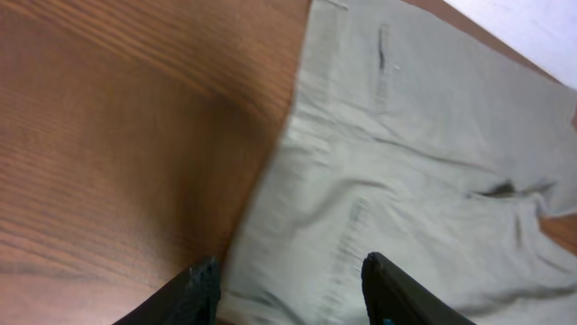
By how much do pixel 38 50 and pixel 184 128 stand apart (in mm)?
131

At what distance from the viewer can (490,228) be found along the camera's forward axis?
40.2 centimetres

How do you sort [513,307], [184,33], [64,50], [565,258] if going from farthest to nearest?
[565,258], [513,307], [184,33], [64,50]

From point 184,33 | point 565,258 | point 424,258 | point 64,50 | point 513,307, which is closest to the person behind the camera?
point 64,50

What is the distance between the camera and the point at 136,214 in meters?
0.247

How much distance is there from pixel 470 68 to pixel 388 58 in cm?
17.4

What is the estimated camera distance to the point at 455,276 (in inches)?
14.11

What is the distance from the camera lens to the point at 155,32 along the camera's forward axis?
0.955ft

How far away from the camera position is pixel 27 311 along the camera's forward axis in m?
0.207

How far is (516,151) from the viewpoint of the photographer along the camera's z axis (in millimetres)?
471

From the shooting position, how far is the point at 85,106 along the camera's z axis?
0.826 feet

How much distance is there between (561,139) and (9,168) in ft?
2.536

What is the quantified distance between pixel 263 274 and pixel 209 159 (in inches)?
4.66

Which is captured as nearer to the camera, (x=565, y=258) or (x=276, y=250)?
(x=276, y=250)

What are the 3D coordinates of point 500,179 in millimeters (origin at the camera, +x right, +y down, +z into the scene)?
(316, 25, 436)

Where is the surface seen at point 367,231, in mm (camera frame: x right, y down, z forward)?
(87, 76, 326)

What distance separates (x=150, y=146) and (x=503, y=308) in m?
0.459

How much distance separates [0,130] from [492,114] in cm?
60.1

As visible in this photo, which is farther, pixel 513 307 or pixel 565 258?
pixel 565 258

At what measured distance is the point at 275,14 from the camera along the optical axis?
353mm

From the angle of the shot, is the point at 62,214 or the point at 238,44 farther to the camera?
the point at 238,44

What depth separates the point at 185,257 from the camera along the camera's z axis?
0.828ft

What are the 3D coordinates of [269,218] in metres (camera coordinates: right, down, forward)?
(-0.019, 0.054, 0.288)
